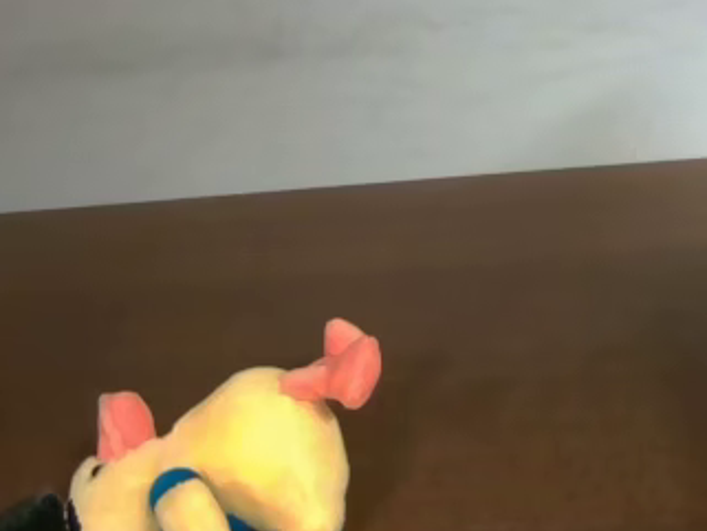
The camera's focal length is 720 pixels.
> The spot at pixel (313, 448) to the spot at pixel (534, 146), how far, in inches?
Approx. 15.2in.
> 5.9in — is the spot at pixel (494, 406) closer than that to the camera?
Nope.
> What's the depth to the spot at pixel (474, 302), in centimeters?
Approx. 44.5cm.
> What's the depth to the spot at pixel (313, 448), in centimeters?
Approx. 29.6cm.
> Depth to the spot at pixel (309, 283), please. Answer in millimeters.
Approx. 496mm.
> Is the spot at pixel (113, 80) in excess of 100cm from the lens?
Nope.
